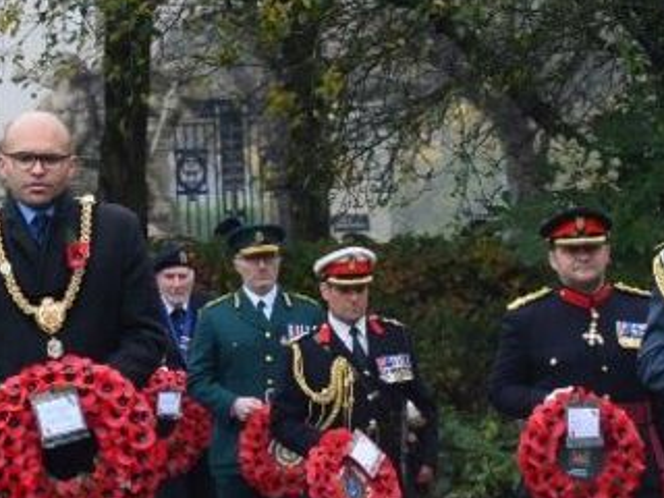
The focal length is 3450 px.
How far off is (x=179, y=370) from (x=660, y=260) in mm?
6319

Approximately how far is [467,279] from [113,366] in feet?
46.0

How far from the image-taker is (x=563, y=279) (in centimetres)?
1387

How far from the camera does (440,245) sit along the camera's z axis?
80.4 ft

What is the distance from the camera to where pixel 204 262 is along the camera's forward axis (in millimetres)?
24880

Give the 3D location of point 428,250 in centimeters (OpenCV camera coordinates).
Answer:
(69, 1, 2448)

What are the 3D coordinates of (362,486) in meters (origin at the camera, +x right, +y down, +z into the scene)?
(0.13, 1.02, 14.74)

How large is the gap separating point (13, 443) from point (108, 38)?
14.3 metres

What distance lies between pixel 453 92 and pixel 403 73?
557 millimetres

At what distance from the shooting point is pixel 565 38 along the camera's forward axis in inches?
953

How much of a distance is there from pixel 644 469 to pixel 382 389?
239 centimetres

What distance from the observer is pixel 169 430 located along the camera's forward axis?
17212 mm

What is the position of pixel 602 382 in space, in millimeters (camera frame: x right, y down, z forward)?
(1067, 527, 13553)

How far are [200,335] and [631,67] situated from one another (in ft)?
21.4

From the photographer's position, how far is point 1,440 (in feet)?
33.0

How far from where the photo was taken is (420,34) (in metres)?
24.6

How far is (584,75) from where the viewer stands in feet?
82.9

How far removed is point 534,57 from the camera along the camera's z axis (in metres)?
24.4
